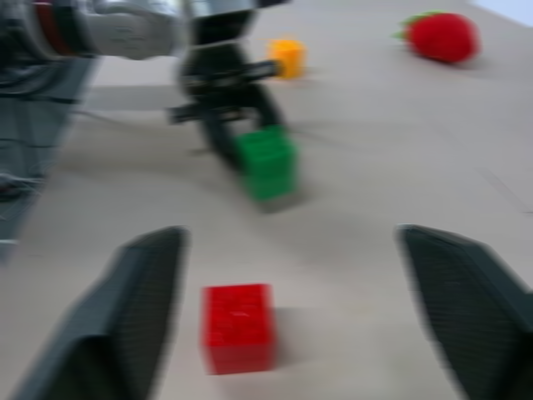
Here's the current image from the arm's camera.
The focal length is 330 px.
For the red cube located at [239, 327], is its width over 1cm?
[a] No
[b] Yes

[b] Yes

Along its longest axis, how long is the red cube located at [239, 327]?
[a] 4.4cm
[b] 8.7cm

[a] 4.4cm

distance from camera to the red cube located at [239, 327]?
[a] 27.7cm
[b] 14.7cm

[b] 14.7cm

